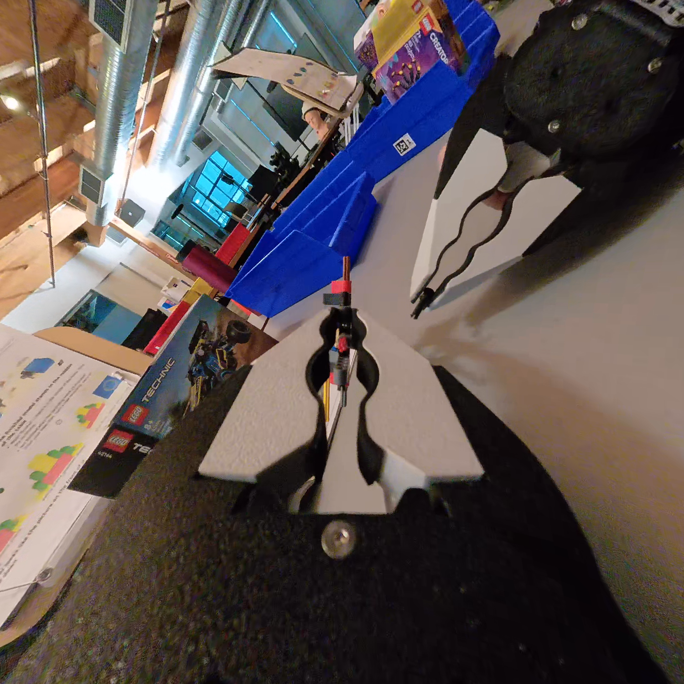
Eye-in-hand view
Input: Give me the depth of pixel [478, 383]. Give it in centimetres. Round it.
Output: 18 cm
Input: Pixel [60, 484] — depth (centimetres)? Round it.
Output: 36 cm
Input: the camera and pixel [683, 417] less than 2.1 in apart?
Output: no
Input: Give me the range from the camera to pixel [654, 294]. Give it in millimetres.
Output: 140 mm
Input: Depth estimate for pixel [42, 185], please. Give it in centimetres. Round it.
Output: 444 cm
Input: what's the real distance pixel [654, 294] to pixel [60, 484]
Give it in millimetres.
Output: 588 mm
